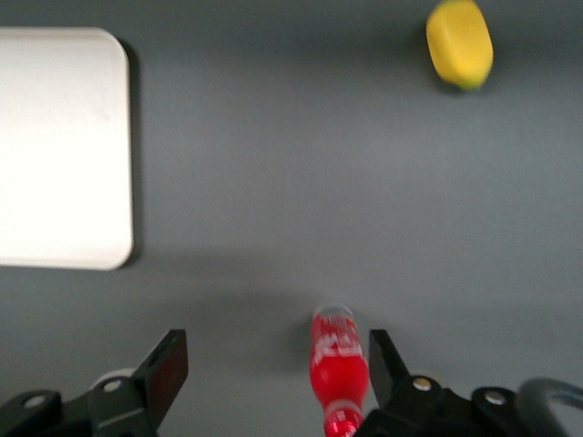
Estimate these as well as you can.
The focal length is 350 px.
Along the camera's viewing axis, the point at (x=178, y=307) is 42.2 cm out.
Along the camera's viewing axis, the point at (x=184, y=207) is 40.8 cm out.
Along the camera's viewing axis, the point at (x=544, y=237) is 39.0 cm out.
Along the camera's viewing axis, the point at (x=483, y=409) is 8.7 cm out.
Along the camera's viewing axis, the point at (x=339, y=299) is 41.0 cm out.
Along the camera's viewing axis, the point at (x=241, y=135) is 39.5 cm out.
